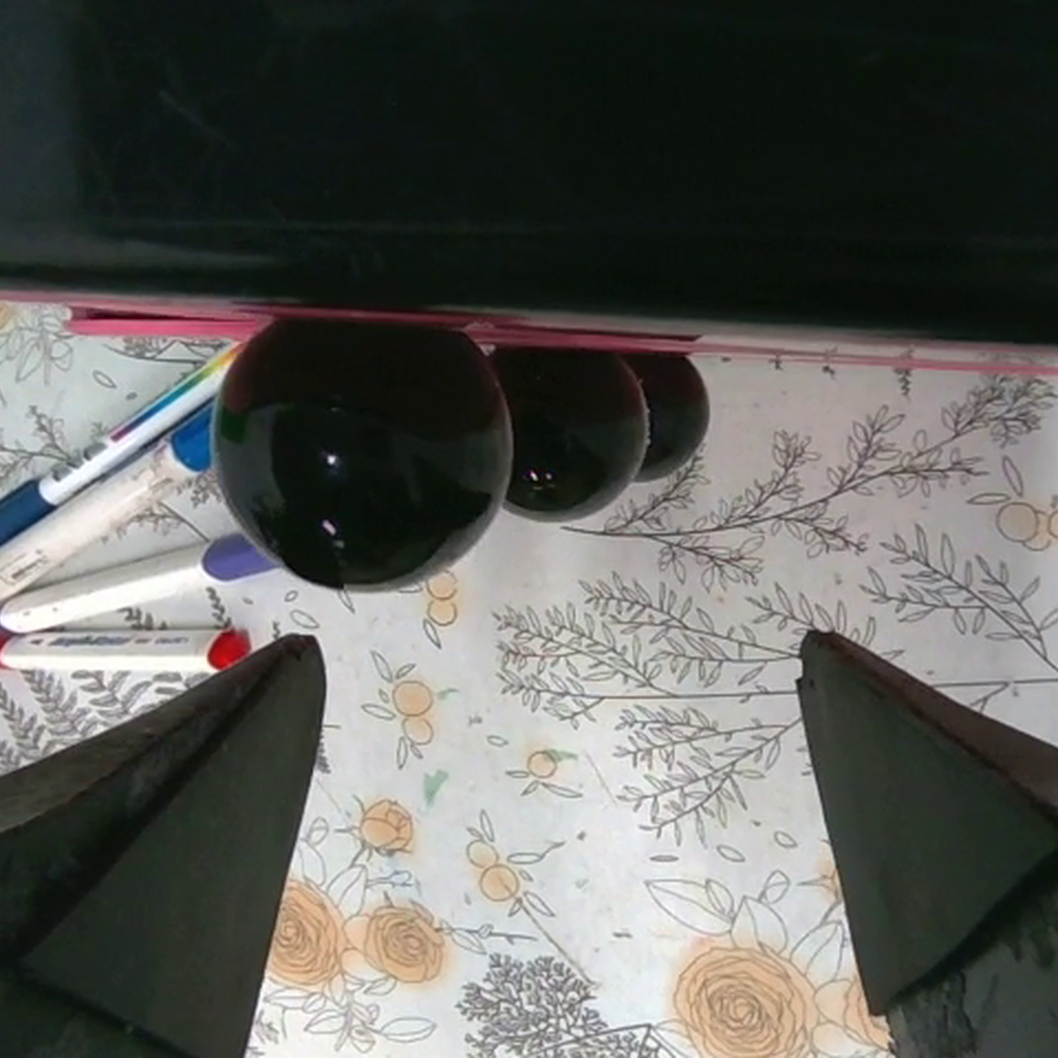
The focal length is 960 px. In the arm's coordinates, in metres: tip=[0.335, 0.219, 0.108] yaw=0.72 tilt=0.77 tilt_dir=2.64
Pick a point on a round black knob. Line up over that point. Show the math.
Round black knob: pixel (364, 419)
Spot straight below the gripper: (692, 549)
Offset right in the picture ~ 0.002 m
Offset up in the picture ~ 0.038 m
Picture right, in the arm's axes = (cos(yaw), sin(yaw)) = (cos(0.72), sin(0.72)) = (0.752, 0.659)
Picture up, in the arm's axes = (-sin(yaw), cos(yaw)) = (-0.659, 0.752)
Move = offset right * picture right + offset up * picture up = 0.002 * (0.752, 0.659) + 0.038 * (-0.659, 0.752) = (-0.024, 0.030) m
New position = tip + move = (0.335, 0.219) + (-0.024, 0.030) = (0.311, 0.249) m
Distance to move = sqrt((-0.024)**2 + 0.030**2) = 0.038 m
Lined up already (within 0.02 m)? 0.038 >= 0.02, so no
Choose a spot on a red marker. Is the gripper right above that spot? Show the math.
Red marker: pixel (117, 651)
Spot straight below the gripper: (692, 549)
Offset right in the picture ~ -0.184 m
Offset up in the picture ~ -0.040 m
Picture right, in the arm's axes = (cos(yaw), sin(yaw)) = (cos(0.72), sin(0.72)) = (0.752, 0.659)
Picture up, in the arm's axes = (-sin(yaw), cos(yaw)) = (-0.659, 0.752)
Move = offset right * picture right + offset up * picture up = -0.184 * (0.752, 0.659) + (-0.040) * (-0.659, 0.752) = (-0.112, -0.151) m
New position = tip + move = (0.335, 0.219) + (-0.112, -0.151) = (0.223, 0.068) m
Distance to move = sqrt((-0.112)**2 + (-0.151)**2) = 0.188 m
Lined up (within 0.02 m)? 0.188 >= 0.02, so no
